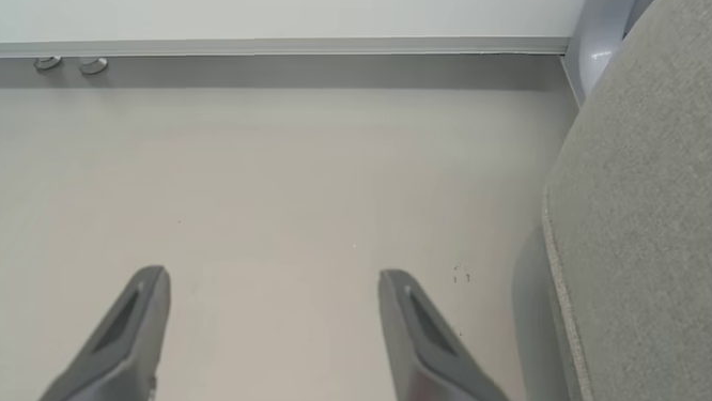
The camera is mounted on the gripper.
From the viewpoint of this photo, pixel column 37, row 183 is 541 mm away.
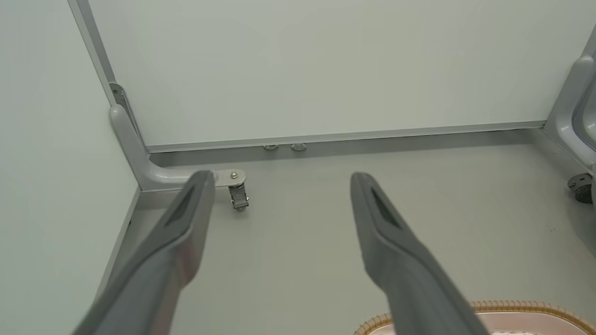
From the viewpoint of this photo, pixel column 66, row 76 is 429 mm away.
